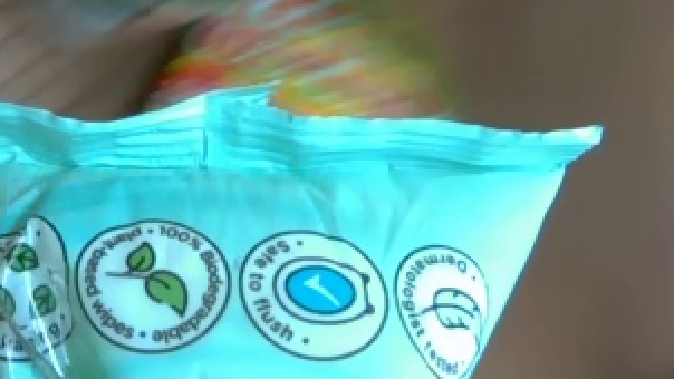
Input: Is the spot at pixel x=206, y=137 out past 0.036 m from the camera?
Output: yes
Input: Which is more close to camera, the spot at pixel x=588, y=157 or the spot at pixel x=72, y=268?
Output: the spot at pixel x=72, y=268
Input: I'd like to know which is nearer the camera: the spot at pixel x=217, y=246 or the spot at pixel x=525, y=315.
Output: the spot at pixel x=217, y=246
